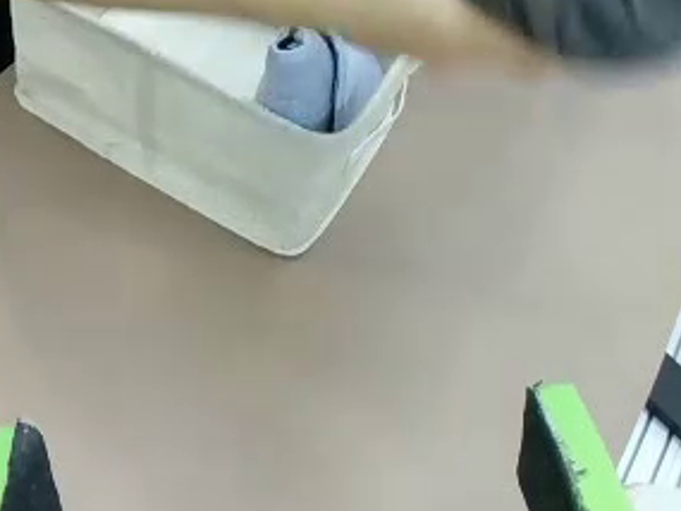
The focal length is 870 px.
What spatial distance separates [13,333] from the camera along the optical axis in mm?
573

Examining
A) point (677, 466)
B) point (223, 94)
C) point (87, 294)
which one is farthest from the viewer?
point (677, 466)

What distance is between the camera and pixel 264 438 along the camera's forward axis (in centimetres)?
58.3

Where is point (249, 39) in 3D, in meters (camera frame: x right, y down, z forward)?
(-0.079, -0.193, 0.756)

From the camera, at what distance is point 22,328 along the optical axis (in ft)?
1.89

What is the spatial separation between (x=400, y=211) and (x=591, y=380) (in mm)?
207

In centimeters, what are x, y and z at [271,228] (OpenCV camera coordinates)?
(-5.0, -2.0, 63.3)

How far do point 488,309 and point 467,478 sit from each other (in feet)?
0.46

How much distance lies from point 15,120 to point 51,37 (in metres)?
0.10

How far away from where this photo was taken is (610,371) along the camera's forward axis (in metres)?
0.68

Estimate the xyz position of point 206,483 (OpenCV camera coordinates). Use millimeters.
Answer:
(-85, 152, 557)

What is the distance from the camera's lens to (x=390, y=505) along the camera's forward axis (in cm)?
58.0

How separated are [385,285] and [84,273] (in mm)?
227

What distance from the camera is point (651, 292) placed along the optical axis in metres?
0.73

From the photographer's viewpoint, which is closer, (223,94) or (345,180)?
(223,94)

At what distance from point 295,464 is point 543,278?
0.26m

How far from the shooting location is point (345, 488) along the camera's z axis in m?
0.58

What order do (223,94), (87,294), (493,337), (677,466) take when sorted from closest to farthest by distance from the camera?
1. (223,94)
2. (87,294)
3. (493,337)
4. (677,466)

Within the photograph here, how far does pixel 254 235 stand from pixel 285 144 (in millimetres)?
115

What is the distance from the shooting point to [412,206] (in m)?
0.71

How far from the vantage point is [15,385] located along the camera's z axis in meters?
0.56

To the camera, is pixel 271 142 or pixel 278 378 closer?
pixel 271 142

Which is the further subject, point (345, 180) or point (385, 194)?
point (385, 194)
